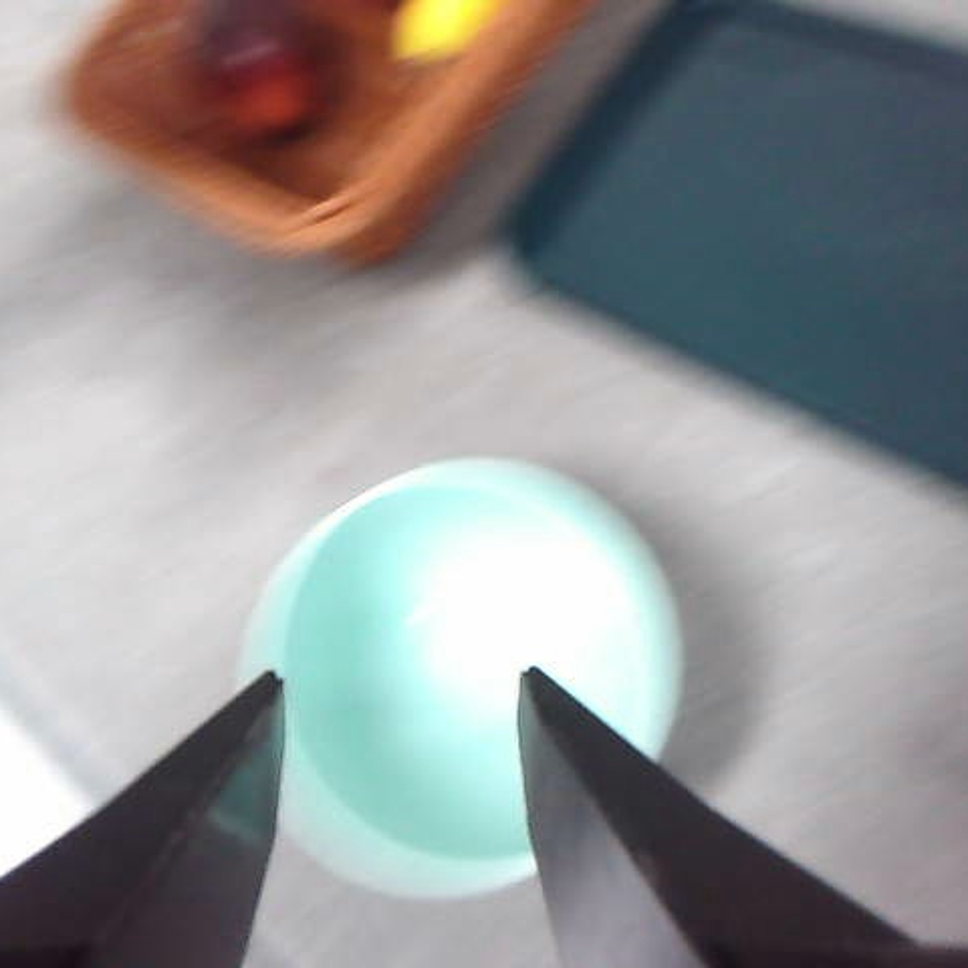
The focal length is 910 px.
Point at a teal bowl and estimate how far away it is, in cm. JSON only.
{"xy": [464, 668], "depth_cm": 31.2}
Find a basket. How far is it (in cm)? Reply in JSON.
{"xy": [319, 103], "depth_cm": 41.3}
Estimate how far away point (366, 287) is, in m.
0.385
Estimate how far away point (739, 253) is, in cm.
33.2
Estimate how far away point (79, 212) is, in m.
0.460
